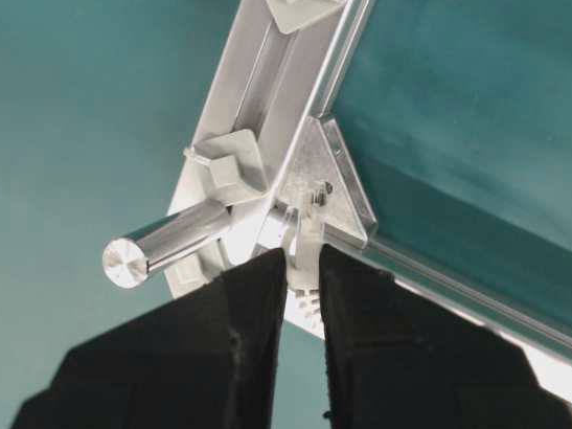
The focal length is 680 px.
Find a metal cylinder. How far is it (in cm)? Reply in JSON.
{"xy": [134, 255], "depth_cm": 15.3}
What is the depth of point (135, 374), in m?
0.08
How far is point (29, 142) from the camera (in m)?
0.26
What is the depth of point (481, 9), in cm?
19.9
